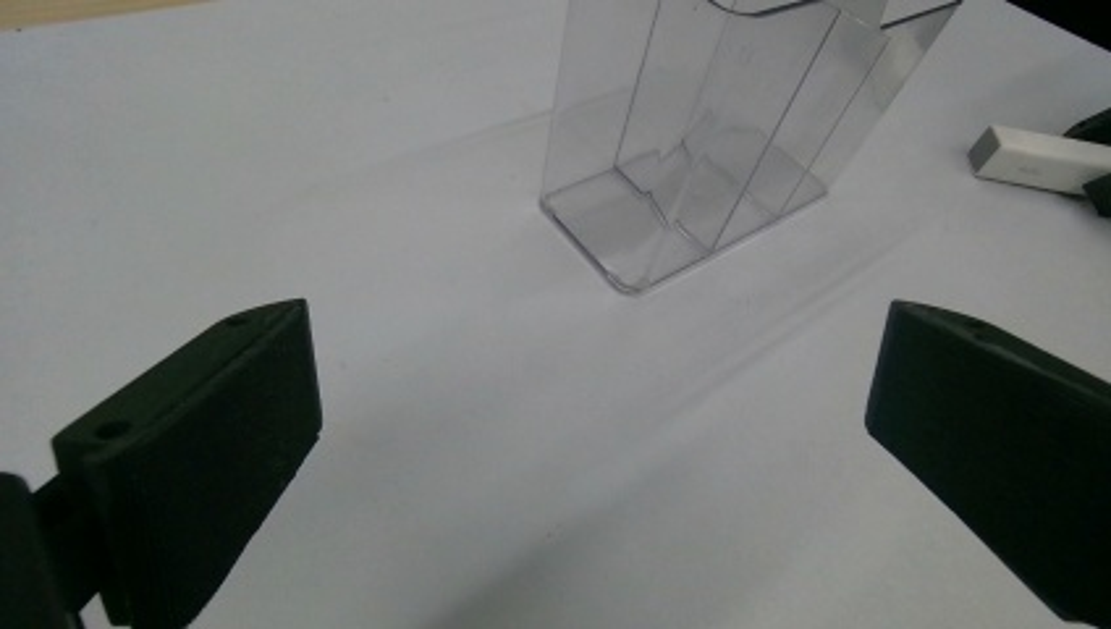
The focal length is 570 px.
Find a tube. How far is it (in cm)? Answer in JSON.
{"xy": [1036, 153], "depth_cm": 27.1}
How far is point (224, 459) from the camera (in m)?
0.07
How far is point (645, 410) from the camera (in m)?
0.18
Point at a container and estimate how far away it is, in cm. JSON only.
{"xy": [721, 132], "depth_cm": 15.7}
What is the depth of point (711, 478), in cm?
16.8
